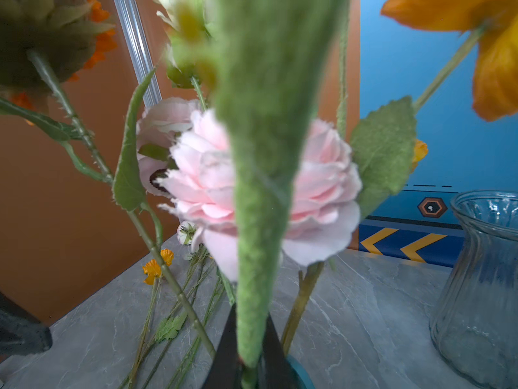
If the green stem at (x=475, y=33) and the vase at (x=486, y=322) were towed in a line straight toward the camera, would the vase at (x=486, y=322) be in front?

no

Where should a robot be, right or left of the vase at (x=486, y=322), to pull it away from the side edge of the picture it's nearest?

left

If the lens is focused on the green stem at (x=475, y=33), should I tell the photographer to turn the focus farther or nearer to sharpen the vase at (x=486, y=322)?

farther

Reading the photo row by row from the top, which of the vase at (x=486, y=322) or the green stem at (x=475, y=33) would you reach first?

the green stem

